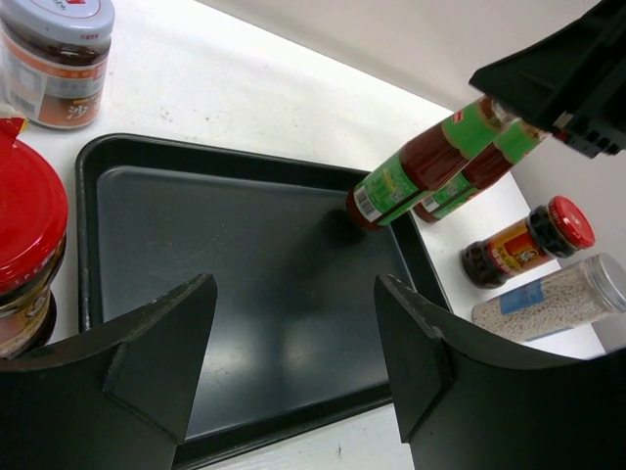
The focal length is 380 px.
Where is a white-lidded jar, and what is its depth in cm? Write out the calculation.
Location: (585, 293)
Opposite edges: (543, 277), (559, 330)
Span in the image = √((559 - 543)² + (330 - 277)²) = 55 px
Actual span ≈ 5.6 cm
Depth = focal length × actual span / span in the image = 380 × 5.6 / 55 = 38.7 cm
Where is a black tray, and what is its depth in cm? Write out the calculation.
Location: (172, 211)
Opposite edges: (206, 147), (303, 431)
Span in the image = √((303 - 206)² + (431 - 147)²) = 300 px
Actual span ≈ 23.9 cm
Depth = focal length × actual span / span in the image = 380 × 23.9 / 300 = 30.3 cm
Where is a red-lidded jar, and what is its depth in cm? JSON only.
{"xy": [555, 230], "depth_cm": 40.7}
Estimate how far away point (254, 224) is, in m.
0.35
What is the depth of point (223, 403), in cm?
26.0
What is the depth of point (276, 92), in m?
0.47
